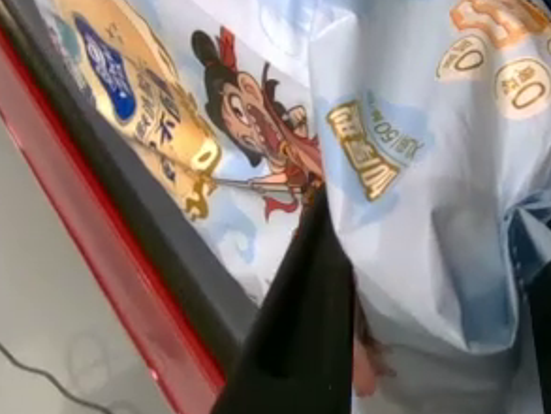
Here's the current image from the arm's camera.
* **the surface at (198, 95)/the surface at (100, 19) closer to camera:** the surface at (198, 95)
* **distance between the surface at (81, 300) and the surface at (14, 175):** 394 mm
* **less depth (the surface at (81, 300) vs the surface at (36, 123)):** the surface at (36, 123)
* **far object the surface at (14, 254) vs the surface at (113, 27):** the surface at (14, 254)
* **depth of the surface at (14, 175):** 1568 mm
